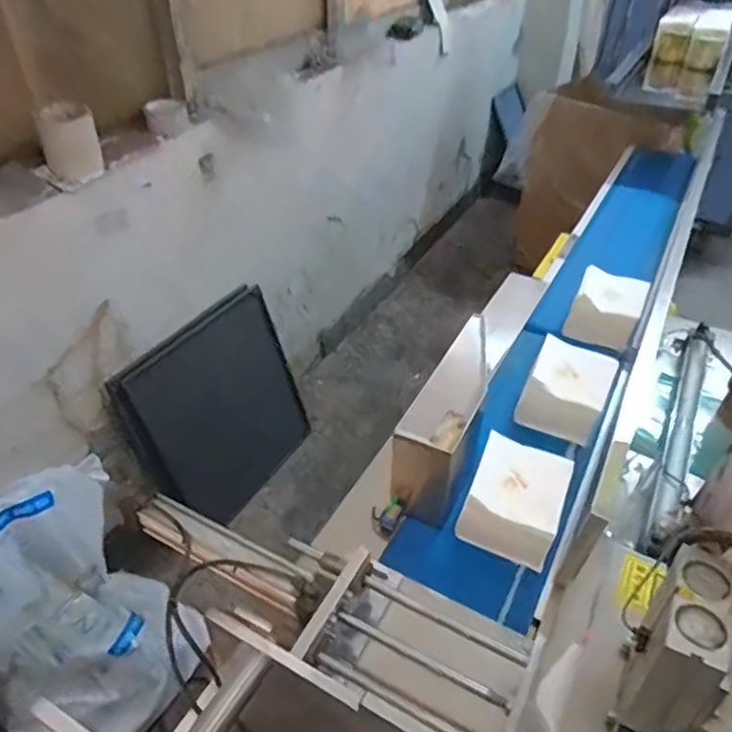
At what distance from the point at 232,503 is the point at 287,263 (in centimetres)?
74.8

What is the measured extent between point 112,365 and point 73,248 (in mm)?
282

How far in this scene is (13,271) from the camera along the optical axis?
42.76 inches

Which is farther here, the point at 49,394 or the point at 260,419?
the point at 260,419

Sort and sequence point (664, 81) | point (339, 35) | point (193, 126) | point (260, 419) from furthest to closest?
point (664, 81) → point (339, 35) → point (260, 419) → point (193, 126)

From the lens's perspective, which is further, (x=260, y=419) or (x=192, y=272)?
(x=260, y=419)

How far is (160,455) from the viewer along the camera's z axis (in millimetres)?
1525

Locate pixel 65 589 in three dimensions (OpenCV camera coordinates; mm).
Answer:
(-602, 448, 1191)

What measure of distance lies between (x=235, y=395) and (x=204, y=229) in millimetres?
447

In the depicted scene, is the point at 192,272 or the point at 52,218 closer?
the point at 52,218

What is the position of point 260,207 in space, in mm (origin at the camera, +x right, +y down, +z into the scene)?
(-297, -443, 1662)

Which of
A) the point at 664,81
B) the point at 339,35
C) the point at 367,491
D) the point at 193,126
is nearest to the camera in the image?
the point at 367,491

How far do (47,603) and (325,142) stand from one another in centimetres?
141.7

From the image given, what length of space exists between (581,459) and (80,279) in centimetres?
103.4

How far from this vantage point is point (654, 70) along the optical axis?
7.570 ft

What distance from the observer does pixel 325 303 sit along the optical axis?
214.2cm

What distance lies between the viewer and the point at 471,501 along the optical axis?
2.432 feet

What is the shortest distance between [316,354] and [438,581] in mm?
1468

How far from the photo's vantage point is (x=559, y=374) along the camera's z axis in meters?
0.93

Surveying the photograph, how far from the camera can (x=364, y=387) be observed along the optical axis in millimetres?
2406

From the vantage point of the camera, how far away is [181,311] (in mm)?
1536

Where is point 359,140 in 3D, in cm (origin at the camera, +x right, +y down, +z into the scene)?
(-2.1, -75.3, 197.9)

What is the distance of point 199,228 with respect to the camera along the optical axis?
1.48m
